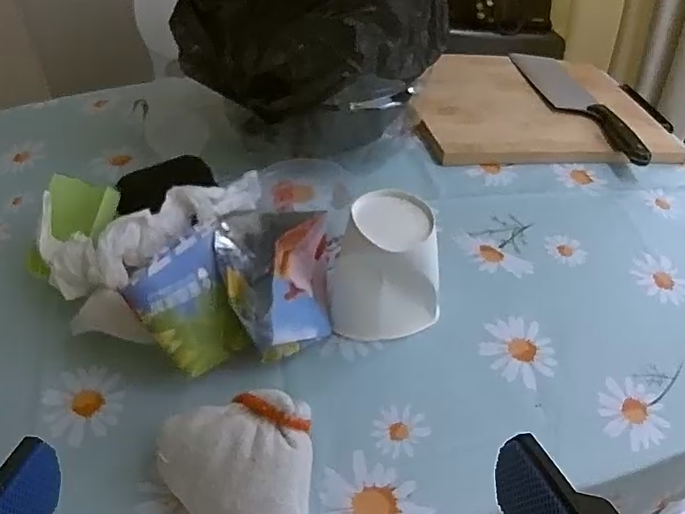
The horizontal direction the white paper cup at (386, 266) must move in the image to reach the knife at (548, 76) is right.
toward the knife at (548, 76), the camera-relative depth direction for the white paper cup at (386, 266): farther
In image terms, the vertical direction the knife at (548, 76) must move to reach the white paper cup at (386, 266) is down.
